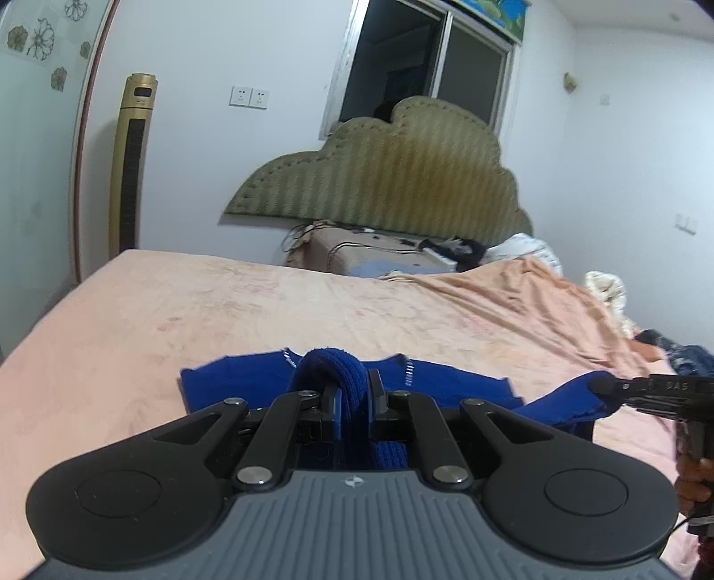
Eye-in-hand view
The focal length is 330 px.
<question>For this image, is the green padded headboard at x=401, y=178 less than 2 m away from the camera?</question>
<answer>yes</answer>
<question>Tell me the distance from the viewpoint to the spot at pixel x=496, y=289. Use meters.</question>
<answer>Along the camera's viewing axis, the spot at pixel x=496, y=289 is 0.967 m out.</answer>
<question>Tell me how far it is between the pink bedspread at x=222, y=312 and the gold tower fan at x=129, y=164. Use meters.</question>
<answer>The estimated distance from the gold tower fan at x=129, y=164 to the pink bedspread at x=222, y=312 is 0.864 m.</answer>
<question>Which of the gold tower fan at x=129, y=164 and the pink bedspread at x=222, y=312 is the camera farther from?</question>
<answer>Of the gold tower fan at x=129, y=164 and the pink bedspread at x=222, y=312, the more distant from the viewpoint is the gold tower fan.</answer>
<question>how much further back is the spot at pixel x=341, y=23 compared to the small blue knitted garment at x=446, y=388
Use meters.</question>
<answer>Seen from the camera, the spot at pixel x=341, y=23 lies further off than the small blue knitted garment at x=446, y=388 by about 0.757 m.</answer>
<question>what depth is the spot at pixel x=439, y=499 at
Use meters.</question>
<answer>The spot at pixel x=439, y=499 sits 0.055 m from the camera.</answer>
